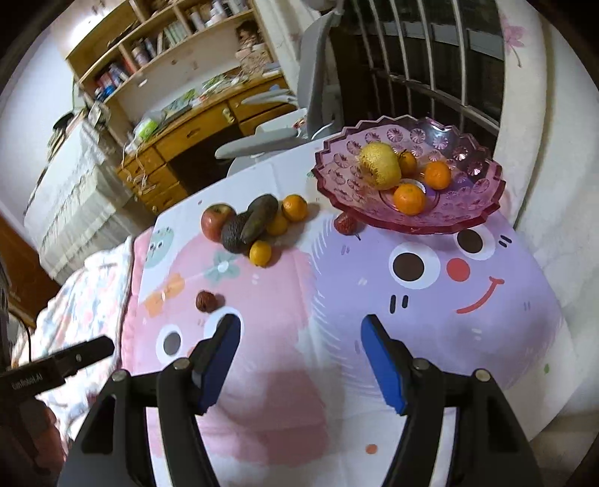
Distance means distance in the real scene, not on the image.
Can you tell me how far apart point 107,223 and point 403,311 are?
174.6 centimetres

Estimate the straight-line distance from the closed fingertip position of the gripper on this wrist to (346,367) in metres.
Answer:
0.13

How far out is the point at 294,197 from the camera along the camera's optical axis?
0.33m

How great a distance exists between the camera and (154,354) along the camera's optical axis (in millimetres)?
302

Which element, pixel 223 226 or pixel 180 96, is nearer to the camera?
pixel 223 226

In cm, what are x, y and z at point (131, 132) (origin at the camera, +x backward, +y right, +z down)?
(-115.9, -124.9, -92.1)

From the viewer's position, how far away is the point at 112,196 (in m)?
1.08

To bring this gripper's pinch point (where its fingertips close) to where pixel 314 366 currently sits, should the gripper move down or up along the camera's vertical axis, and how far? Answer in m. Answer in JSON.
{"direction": "down", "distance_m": 0.082}

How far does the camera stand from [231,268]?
1.129 feet

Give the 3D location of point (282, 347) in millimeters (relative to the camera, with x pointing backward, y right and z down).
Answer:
(-254, -21, 105)

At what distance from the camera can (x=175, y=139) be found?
1.02m

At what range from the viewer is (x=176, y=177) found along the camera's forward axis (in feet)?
3.96

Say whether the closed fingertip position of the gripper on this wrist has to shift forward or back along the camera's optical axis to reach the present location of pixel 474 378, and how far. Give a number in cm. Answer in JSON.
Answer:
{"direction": "back", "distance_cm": 6.9}

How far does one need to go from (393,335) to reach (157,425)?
1.190 ft

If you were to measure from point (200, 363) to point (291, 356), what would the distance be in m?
0.19

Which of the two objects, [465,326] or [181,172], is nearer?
[465,326]

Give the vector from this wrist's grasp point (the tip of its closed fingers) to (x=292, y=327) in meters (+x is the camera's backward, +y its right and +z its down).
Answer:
(-0.135, -0.011, 0.047)

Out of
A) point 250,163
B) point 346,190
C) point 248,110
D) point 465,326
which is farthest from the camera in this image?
point 248,110

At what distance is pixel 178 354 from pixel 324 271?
0.815ft

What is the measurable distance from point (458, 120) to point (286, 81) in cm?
90.2

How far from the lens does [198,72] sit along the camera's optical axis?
1.10m

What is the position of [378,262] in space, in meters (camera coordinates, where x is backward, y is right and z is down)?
(-0.275, 0.097, 0.006)

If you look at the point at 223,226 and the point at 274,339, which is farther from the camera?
the point at 223,226

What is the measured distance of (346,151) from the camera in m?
0.34

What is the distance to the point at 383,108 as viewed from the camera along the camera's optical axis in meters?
0.72

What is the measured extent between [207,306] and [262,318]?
0.09 m

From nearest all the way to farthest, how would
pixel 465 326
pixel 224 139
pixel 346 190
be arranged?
pixel 465 326 → pixel 346 190 → pixel 224 139
